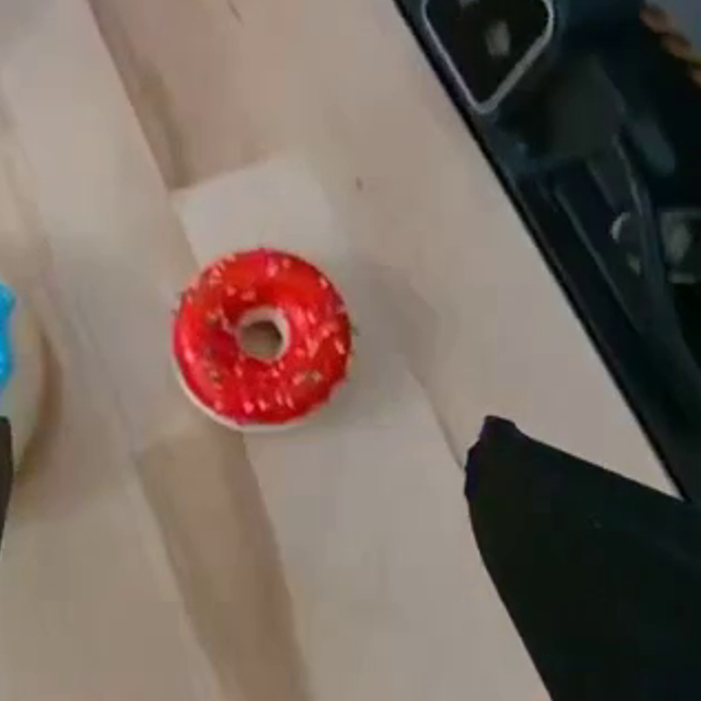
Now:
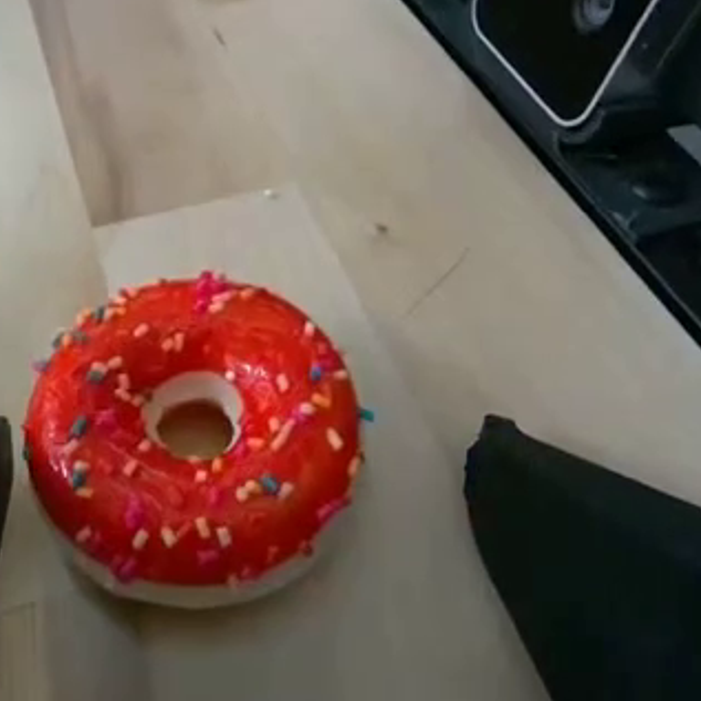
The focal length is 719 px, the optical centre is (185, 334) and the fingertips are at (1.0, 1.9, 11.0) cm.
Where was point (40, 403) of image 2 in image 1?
[180, 336]
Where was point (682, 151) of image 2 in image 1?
[548, 124]
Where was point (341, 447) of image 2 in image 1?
[344, 353]
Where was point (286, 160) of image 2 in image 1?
[297, 130]
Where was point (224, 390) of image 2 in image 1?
[277, 318]
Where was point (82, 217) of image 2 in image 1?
[161, 186]
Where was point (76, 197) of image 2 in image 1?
[154, 171]
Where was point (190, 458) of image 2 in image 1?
[266, 361]
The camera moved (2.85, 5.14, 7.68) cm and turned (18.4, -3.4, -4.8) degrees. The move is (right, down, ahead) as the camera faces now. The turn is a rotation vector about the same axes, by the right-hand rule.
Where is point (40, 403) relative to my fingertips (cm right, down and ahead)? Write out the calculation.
In image 1: (180, 336)
Lens distortion: small
Corrected for the turn = (180, 336) rotated by (-18.4, 3.4, 4.8) degrees = (214, 577)
Parallax in x = 214 - 40 = 174 px
Pixels from centre = 214 - 185 = 29 px
Depth = (focal length * move right - pixels from centre * move ahead) / parallax = (719 * 2.85 - 29 * 7.68) / 174 = (2049.15 - 222.72) / 174 = 1826.43 / 174 = 10.5 cm
Right of the camera = (x - centre x) * depth / focal length = (40 - 185) * 10.5 / 719 = -2.1 cm
Down from the camera = (y - centre y) * depth / focal length = (403 - 334) * 10.5 / 719 = 1.0 cm
Offset = (right, down, depth) - fingertips = (-2.1, 1.0, 10.5) - (1.0, 1.9, 11.0) = (-3.1, -0.9, -0.5) cm
Between the fingers? maybe
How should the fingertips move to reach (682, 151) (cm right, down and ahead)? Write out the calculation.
In image 1: (548, 124)
Lens distortion: small
Corrected for the turn = (548, 124) rotated by (-18.4, 3.4, 4.8) degrees = (597, 390)
Parallax in y = 390 - 151 = 239 px
Pixels from centre = 390 - 334 = 56 px
Depth = (focal length * move down - pixels from centre * move ahead) / parallax = (719 * 5.14 - 56 * 7.68) / 239 = (3695.66 - 430.08) / 239 = 3265.58 / 239 = 13.7 cm
Right of the camera = (x - centre x) * depth / focal length = (682 - 185) * 13.7 / 719 = 9.5 cm
Down from the camera = (y - centre y) * depth / focal length = (151 - 334) * 13.7 / 719 = -3.5 cm
Offset = (right, down, depth) - fingertips = (9.5, -3.5, 13.7) - (1.0, 1.9, 11.0) = (8.5, -5.4, 2.7) cm
Between the fingers? no
